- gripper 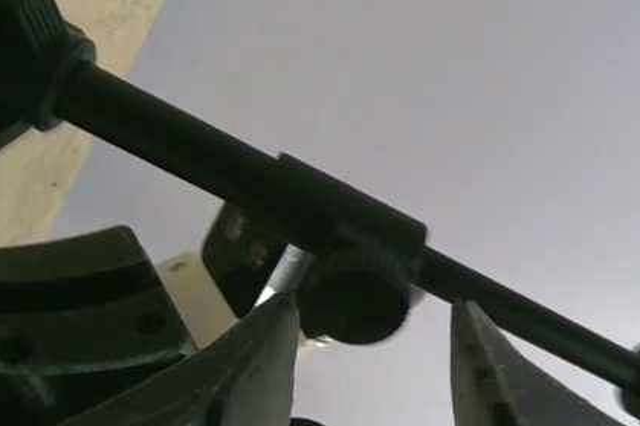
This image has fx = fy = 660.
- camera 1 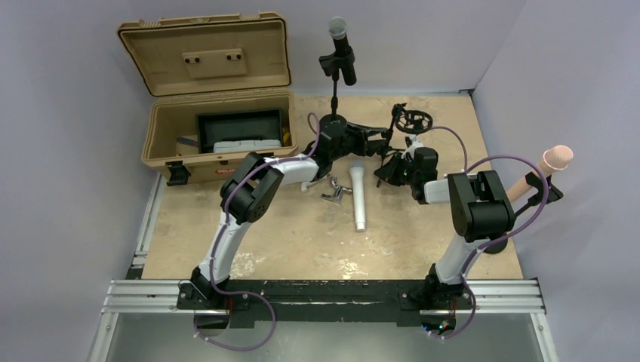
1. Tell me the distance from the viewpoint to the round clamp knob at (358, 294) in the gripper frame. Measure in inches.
5.4in.
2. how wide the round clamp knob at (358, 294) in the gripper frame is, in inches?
1.0in.
